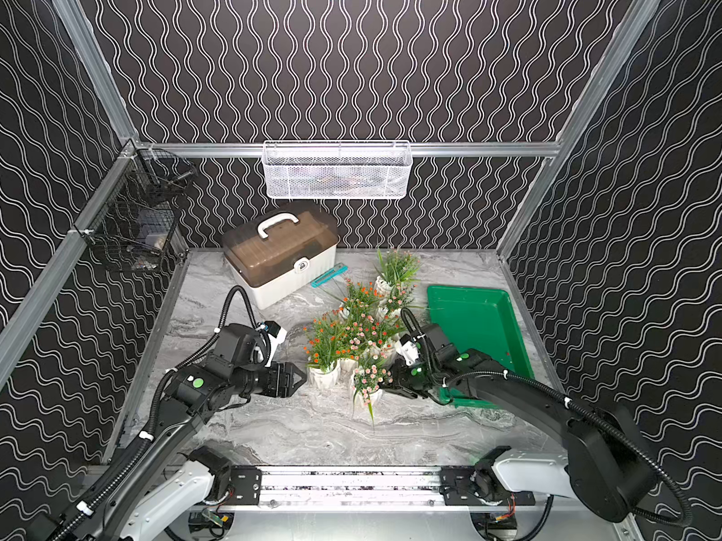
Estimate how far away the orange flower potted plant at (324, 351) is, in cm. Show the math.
Real size ≈ 19.1 cm
Opposite edges: (324, 314), (324, 388)
Size in the image = 388 − 314 = 74 px
Focal length ≈ 340 px
Distance = focal length × real size ÷ size in the image = 340 × 19.1 ÷ 74 = 87.8 cm
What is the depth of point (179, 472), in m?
0.612
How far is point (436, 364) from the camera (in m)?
0.667
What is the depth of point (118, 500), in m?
0.415
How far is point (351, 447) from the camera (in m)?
0.817
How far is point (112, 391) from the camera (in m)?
0.875
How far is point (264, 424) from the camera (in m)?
0.849
